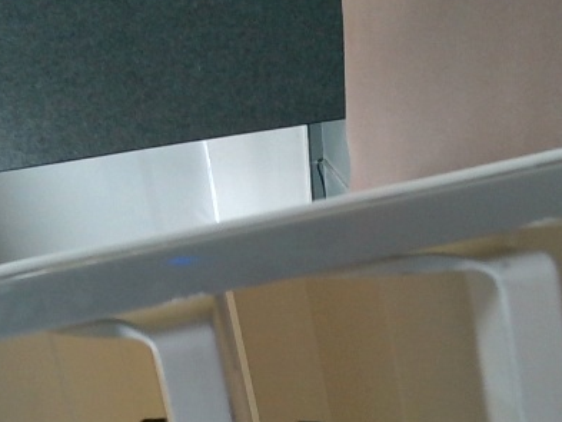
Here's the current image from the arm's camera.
Query: Which object has the greater depth, the spot at (455, 16) or the white upright handle bar near (209, 385)?
Result: the spot at (455, 16)
Query: What's the camera depth reading for the spot at (459, 57)?
Result: 32.5 cm
Query: Checking: how far is the spot at (532, 103) from my camera right now?
Result: 26.0 cm
Query: Could you estimate how far the spot at (499, 419) is from the camera?
Result: 11.9 cm
